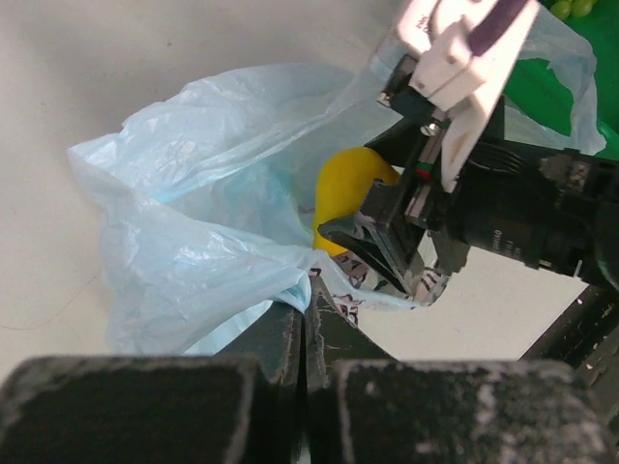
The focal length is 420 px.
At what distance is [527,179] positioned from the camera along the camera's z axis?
0.614 feet

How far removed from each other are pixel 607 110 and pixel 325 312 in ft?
1.40

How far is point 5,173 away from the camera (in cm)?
41.5

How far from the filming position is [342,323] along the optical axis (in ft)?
0.32

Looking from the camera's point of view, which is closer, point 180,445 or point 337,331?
point 180,445

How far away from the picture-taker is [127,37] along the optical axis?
44.6 centimetres

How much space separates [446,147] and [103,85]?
0.40 metres

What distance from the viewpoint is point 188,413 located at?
0.03 meters

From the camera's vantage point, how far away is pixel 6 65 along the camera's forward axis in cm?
44.5

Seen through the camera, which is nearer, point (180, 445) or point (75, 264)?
point (180, 445)

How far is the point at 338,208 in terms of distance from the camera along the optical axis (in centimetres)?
29.1

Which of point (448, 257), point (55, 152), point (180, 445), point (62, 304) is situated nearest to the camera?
point (180, 445)

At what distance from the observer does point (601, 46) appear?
0.41 metres

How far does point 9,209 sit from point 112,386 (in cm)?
46.6

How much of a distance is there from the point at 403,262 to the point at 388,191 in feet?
0.14

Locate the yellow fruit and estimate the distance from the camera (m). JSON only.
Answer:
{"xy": [347, 185], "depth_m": 0.290}

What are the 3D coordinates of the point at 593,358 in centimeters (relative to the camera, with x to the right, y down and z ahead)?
(23.5, 10.5, 34.1)

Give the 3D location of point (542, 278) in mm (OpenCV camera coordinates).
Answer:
(205, 41, 364)
